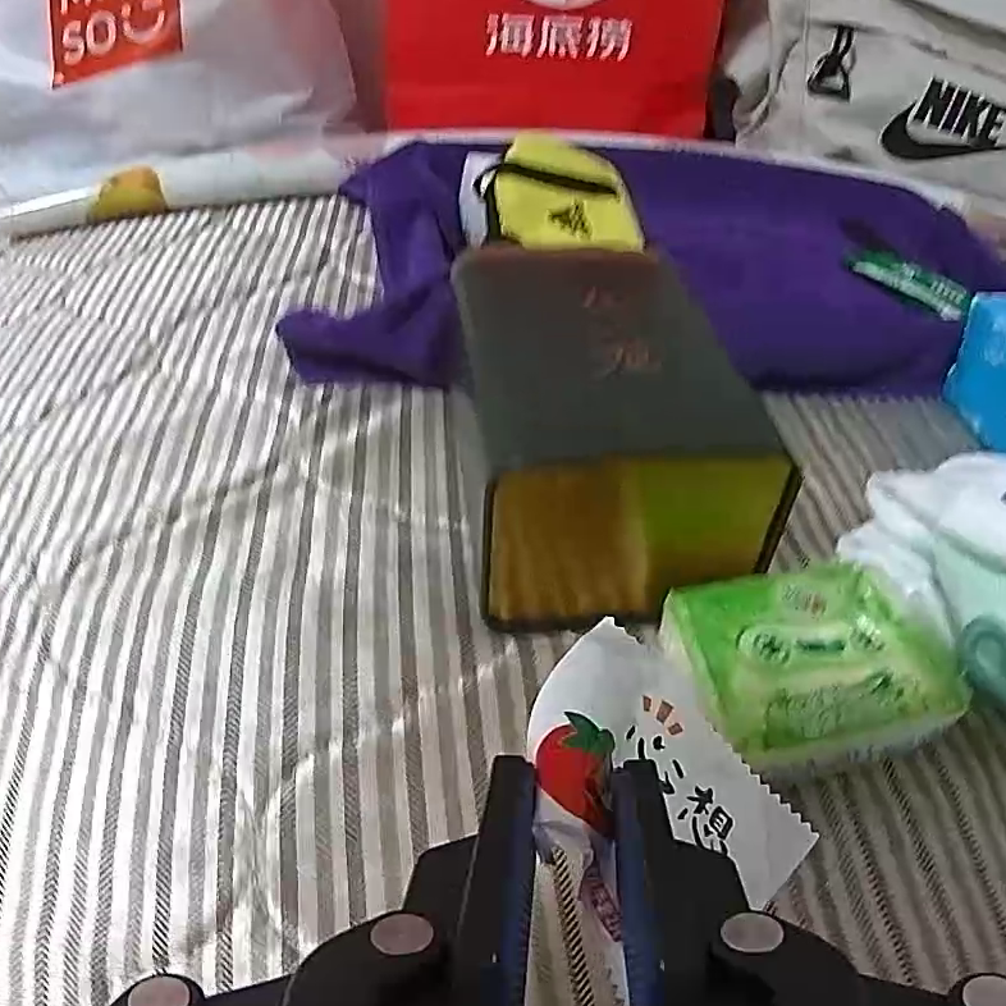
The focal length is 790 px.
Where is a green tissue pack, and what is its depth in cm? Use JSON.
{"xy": [813, 672], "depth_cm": 18.9}
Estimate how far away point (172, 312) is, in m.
0.324
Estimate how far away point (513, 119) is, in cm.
47.1
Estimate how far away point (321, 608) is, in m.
0.218
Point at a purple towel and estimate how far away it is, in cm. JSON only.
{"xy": [757, 245], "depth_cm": 41.7}
